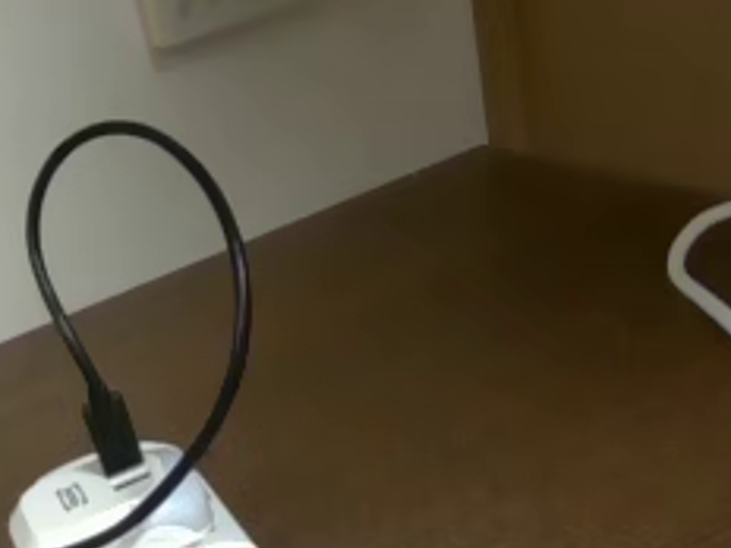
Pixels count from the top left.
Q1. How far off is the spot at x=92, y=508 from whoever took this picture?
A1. ~0.338 m

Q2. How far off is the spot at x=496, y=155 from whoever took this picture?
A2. ~0.779 m

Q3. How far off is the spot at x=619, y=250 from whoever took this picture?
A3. ~0.607 m

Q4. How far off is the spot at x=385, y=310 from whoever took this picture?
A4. ~0.580 m

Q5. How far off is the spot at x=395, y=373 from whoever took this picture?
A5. ~0.515 m

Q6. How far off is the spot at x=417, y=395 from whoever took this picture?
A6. ~0.493 m

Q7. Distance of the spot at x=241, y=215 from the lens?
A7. ~0.696 m

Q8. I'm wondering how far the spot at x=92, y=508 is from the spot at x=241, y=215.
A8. ~0.378 m

